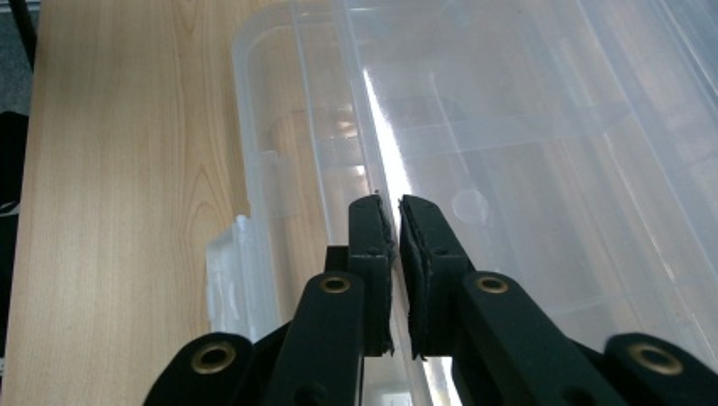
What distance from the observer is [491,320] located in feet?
0.20

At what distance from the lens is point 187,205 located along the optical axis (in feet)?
0.91

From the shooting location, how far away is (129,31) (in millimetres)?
332

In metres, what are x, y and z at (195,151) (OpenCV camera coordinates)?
(-0.131, -0.041, 0.296)

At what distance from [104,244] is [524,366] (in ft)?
0.97

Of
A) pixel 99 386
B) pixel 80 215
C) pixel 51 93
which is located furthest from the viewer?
pixel 51 93

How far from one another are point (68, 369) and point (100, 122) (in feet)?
0.61

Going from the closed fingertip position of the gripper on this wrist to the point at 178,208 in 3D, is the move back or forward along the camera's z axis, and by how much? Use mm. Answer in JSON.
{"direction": "forward", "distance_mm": 165}

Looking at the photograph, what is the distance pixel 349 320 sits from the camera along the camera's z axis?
2.42 inches

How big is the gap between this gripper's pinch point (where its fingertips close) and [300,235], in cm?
17.4

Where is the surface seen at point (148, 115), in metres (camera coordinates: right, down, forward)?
(-0.174, -0.072, 0.303)

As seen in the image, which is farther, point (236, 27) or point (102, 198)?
point (236, 27)

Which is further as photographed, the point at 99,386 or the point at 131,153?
the point at 131,153

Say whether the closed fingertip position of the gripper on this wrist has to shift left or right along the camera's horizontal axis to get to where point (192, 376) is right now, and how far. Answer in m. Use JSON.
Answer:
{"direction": "left", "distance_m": 0.033}

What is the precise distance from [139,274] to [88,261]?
0.04 meters

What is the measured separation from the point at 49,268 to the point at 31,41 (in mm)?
206

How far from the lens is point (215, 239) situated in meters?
0.27

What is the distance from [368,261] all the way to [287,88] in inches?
10.59

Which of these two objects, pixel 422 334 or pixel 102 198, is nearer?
pixel 422 334

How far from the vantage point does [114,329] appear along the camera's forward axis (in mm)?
242

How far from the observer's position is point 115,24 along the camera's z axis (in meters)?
0.33

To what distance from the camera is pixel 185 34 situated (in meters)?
0.34

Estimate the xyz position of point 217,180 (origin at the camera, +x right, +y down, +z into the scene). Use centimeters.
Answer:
(-11.0, -1.8, 28.9)

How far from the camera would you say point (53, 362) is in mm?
231

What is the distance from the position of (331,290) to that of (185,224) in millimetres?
238

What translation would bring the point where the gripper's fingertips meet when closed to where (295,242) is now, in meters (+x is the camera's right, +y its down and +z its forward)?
(-0.056, 0.023, 0.163)

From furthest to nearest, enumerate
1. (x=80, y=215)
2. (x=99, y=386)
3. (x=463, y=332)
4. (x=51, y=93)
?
(x=51, y=93), (x=80, y=215), (x=99, y=386), (x=463, y=332)
